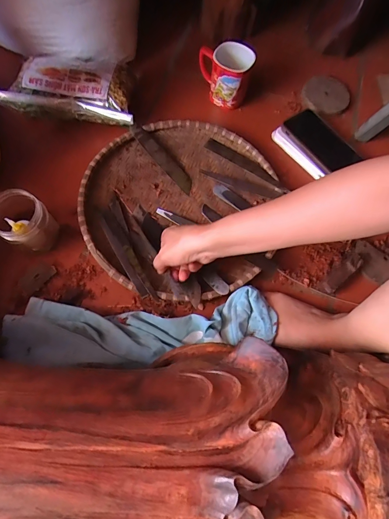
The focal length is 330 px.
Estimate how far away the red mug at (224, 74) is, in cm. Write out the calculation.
Endpoints: (228, 41), (228, 109)
True span ≈ 13.2 cm
Span in the image = 109 - 41 = 68 px
Distance = focal length * true span / span in the image = 330 * 13.2 / 68 = 64.1 cm
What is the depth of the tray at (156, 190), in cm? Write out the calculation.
Endpoints: (81, 180), (277, 179)
True span ≈ 33.6 cm
Span in the image = sqrt((277 - 81)^2 + (180 - 179)^2) = 196 px
Distance = focal length * true span / span in the image = 330 * 33.6 / 196 = 56.6 cm
